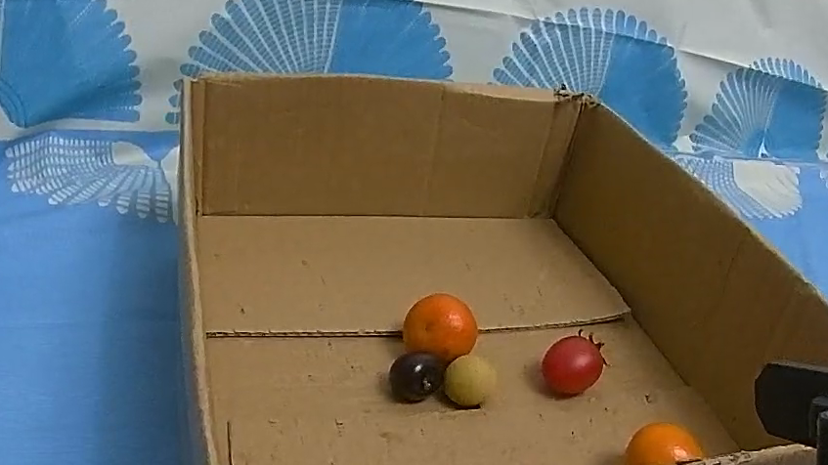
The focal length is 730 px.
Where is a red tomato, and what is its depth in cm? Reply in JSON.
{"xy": [573, 364], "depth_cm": 37.0}
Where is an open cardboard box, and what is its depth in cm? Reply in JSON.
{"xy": [731, 267], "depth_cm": 35.0}
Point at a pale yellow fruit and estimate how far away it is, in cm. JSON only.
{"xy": [469, 383], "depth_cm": 36.1}
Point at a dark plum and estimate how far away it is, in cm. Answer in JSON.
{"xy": [416, 378], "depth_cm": 36.0}
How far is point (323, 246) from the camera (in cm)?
47.5
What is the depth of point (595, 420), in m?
0.361
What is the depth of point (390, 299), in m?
0.432
